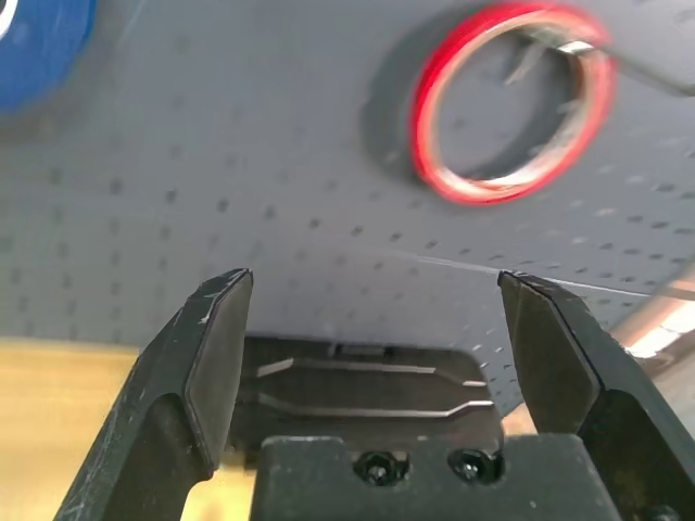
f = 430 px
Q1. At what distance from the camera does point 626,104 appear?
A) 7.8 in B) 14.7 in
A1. A

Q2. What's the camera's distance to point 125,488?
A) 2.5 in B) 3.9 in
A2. A

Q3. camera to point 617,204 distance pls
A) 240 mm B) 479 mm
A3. A

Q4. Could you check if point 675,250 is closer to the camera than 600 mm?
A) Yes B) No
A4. A

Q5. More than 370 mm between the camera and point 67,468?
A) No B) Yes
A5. A

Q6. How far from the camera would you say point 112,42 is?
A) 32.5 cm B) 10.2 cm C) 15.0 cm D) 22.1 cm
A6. C

